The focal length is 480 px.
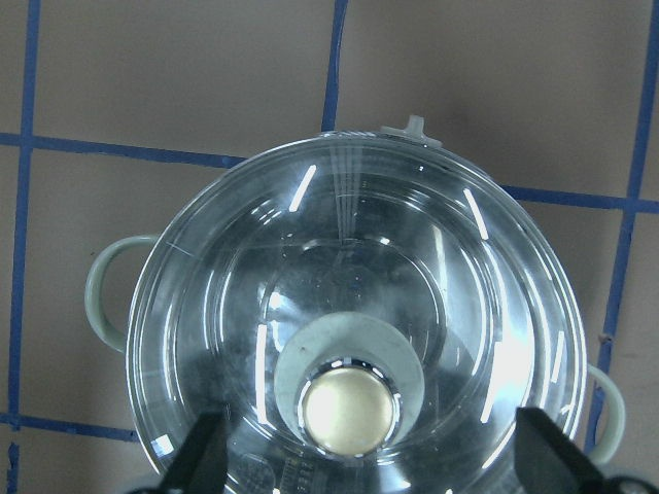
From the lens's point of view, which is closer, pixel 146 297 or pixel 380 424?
pixel 380 424

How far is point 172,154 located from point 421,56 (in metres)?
0.211

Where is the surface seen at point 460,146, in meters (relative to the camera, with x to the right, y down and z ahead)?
(0.102, -0.080, 0.374)

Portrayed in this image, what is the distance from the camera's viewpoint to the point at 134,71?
1.253ft

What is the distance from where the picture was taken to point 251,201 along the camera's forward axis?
0.842 feet

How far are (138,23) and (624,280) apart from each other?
1.423 feet

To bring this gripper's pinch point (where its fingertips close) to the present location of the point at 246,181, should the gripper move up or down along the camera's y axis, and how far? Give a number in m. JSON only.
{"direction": "up", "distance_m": 0.093}

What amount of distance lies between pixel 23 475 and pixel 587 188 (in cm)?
51.4

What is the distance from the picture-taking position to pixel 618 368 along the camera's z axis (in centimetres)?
37.7

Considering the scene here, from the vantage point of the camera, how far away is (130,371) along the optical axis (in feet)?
0.847

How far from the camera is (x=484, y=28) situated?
0.367 meters

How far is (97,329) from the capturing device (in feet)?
0.892

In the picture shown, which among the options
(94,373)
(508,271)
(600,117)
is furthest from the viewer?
(94,373)

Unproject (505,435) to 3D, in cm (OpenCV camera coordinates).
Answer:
(9.6, 10.3, 26.4)

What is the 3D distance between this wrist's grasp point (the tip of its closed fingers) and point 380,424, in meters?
0.036

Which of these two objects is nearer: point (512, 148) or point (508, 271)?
point (508, 271)

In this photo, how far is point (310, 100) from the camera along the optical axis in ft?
1.236

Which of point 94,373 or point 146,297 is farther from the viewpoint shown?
point 94,373

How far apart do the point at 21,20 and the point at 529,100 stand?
409 millimetres

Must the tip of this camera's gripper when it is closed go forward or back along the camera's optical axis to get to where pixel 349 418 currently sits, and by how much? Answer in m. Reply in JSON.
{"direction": "forward", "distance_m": 0.032}

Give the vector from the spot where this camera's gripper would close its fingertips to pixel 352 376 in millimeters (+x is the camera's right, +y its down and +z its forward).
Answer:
(-3, -7, 32)

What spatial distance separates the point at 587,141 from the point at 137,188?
35.7 cm

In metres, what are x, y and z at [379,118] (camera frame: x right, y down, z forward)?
(0.038, -0.102, 0.375)

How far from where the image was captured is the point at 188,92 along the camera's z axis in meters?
0.381

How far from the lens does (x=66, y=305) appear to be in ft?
1.287

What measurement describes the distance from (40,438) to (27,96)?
0.928 ft

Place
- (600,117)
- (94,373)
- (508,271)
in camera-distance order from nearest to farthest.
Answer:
(508,271) → (600,117) → (94,373)
